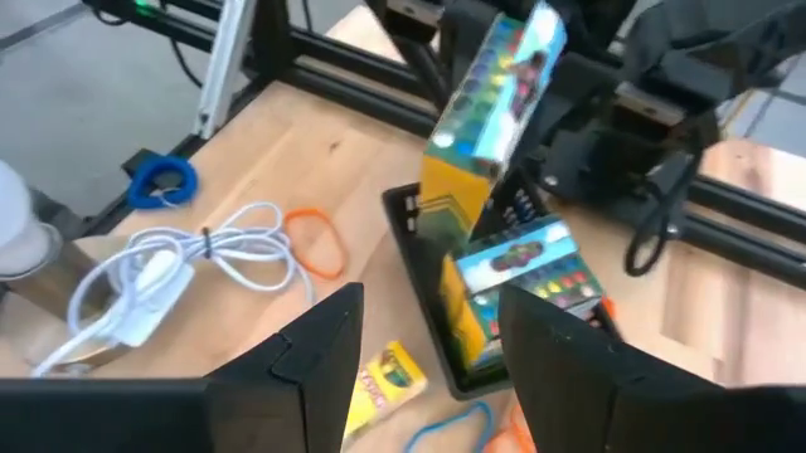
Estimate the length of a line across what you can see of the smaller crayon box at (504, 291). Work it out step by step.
Actual size ≈ 8.5 cm
Edges: (448, 320), (579, 254)
Size in pixels = √((579 - 448)² + (320 - 254)²) = 147 px
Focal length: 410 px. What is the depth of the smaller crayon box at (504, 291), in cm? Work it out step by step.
Depth = focal length × actual size / size in pixels = 410 × 8.5 / 147 = 23.7 cm
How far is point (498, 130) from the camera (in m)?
0.14
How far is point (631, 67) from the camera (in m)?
0.20
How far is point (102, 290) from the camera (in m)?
0.26
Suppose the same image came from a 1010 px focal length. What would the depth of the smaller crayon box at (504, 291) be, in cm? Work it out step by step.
Depth = focal length × actual size / size in pixels = 1010 × 8.5 / 147 = 58.4 cm
